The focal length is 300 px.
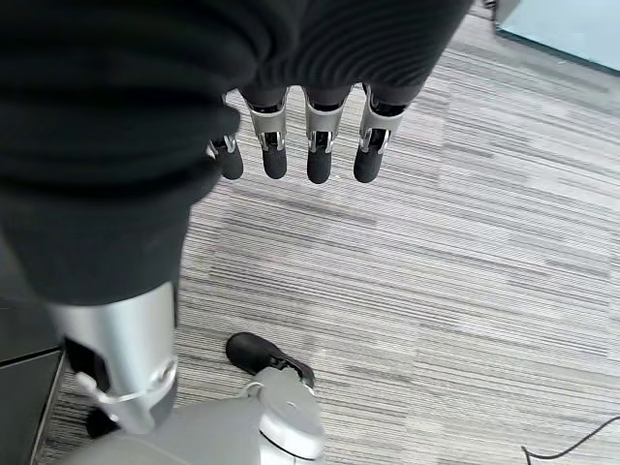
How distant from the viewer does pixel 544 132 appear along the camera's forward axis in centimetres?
73.3

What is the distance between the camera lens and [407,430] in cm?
58.3

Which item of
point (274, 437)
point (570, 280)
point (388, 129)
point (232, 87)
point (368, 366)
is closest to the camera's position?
point (232, 87)

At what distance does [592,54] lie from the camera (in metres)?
0.743

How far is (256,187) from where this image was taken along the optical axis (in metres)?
0.635

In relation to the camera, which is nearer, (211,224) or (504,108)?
(211,224)

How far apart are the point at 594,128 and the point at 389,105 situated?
0.971 metres

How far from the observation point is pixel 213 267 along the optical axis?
597mm

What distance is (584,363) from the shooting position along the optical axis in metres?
0.644

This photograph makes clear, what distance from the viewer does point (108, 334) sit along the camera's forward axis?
0.062 m

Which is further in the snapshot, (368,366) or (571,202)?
(571,202)

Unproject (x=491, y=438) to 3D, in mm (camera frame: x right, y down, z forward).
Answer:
(383, 375, 597)

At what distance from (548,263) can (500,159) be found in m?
0.256

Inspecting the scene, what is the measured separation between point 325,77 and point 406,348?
616 mm

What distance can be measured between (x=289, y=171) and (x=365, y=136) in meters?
0.505

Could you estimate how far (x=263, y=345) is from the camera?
57.1 centimetres

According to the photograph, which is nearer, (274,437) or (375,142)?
(375,142)

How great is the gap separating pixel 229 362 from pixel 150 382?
0.536m

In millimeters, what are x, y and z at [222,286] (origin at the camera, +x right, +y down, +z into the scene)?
(-142, 77, 593)

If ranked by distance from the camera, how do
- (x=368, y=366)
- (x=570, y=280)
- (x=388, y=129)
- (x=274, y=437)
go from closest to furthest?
(x=388, y=129), (x=274, y=437), (x=368, y=366), (x=570, y=280)

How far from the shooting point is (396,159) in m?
0.680

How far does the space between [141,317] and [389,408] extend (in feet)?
2.086

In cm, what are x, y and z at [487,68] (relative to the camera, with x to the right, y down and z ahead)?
(46.9, -43.5, 74.7)
